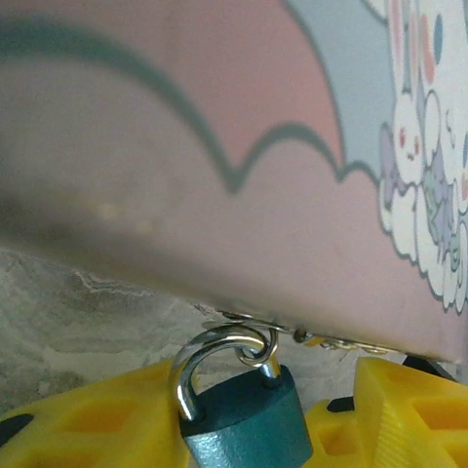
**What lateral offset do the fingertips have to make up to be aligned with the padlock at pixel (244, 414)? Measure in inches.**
Left 0.2 inches.

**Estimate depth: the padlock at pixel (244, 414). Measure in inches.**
2.9 inches.

